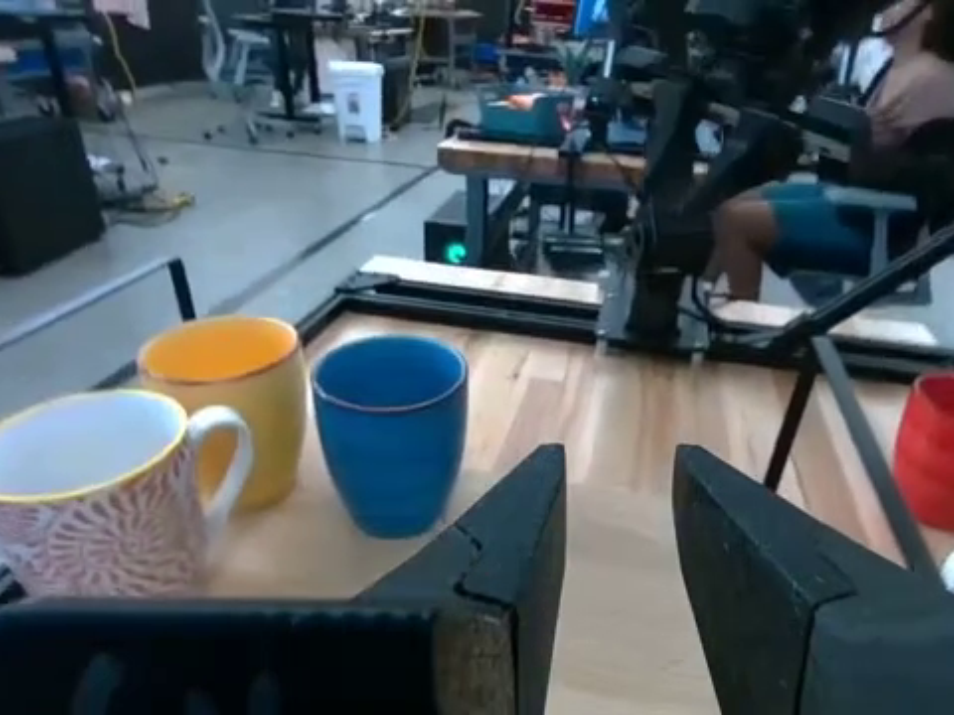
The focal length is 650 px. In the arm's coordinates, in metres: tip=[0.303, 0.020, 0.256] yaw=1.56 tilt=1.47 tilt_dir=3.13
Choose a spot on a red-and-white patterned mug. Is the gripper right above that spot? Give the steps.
Red-and-white patterned mug: at (76, 469)
Spot straight below the gripper: below the picture
Offset right in the picture ≈ -0.238 m
Offset up in the picture ≈ 0.156 m
Picture right, in the arm's axes = (cos(yaw), sin(yaw)) = (cos(1.56), sin(1.56)) = (0.011, 1.000)
Picture up, in the arm's axes = (-sin(yaw), cos(yaw)) = (-1.000, 0.011)
Move = offset right × picture right + offset up × picture up = -0.238 × (0.011, 1.000) + 0.156 × (-1.000, 0.011) = (-0.159, -0.236) m
New position = tip + move = (0.303, 0.020) + (-0.159, -0.236) = (0.144, -0.216) m
Distance to move = √((-0.159)² + (-0.236)²) = 0.285 m
Lined up (within 0.02 m)? 0.285 ≥ 0.02, so no
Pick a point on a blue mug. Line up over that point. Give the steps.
Blue mug: at (390, 378)
Spot straight below the gripper: below the picture
Offset right in the picture ≈ -0.118 m
Offset up in the picture ≈ 0.271 m
Picture right, in the arm's axes = (cos(yaw), sin(yaw)) = (cos(1.56), sin(1.56)) = (0.011, 1.000)
Picture up, in the arm's axes = (-sin(yaw), cos(yaw)) = (-1.000, 0.011)
Move = offset right × picture right + offset up × picture up = -0.118 × (0.011, 1.000) + 0.271 × (-1.000, 0.011) = (-0.272, -0.115) m
New position = tip + move = (0.303, 0.020) + (-0.272, -0.115) = (0.031, -0.095) m
Distance to move = √((-0.272)² + (-0.115)²) = 0.295 m
Already lined up (within 0.02 m)? 0.295 ≥ 0.02, so no
